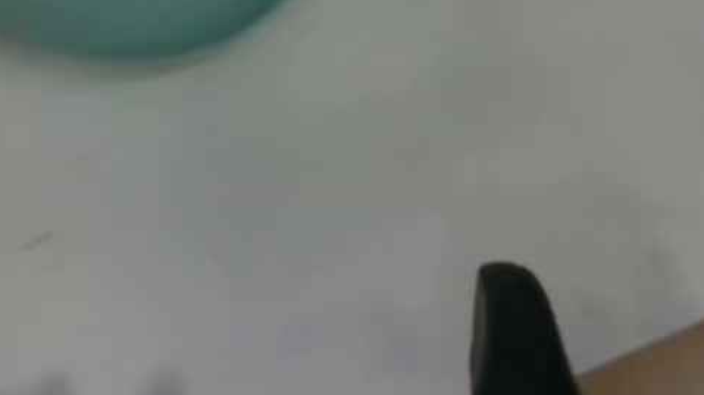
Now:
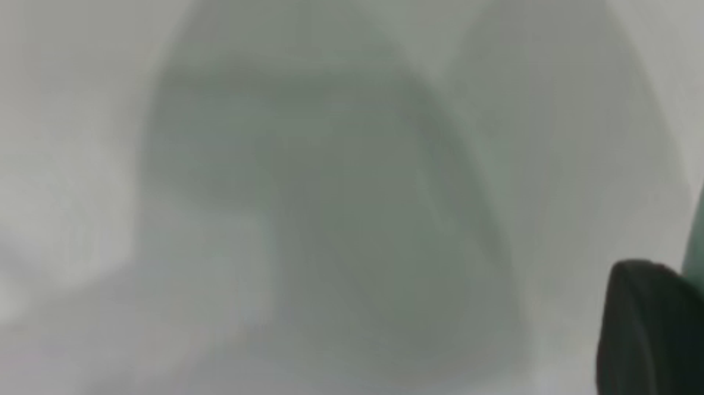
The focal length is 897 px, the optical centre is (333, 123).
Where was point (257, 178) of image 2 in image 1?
out of view
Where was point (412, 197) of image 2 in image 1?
out of view
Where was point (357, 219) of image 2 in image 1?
out of view
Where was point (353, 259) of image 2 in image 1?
out of view
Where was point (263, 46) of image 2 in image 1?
out of view
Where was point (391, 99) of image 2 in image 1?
out of view
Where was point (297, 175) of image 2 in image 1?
out of view
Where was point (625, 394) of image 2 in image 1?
on the gripper
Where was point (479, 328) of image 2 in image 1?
out of view
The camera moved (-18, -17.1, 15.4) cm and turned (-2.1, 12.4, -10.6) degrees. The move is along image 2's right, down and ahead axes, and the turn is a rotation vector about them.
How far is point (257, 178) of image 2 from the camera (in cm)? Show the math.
Match in image 1: out of view, so can't triangulate
Depth by eye: about 20.3 cm
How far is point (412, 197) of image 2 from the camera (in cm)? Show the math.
Match in image 1: out of view, so can't triangulate
Depth by eye: about 23.0 cm
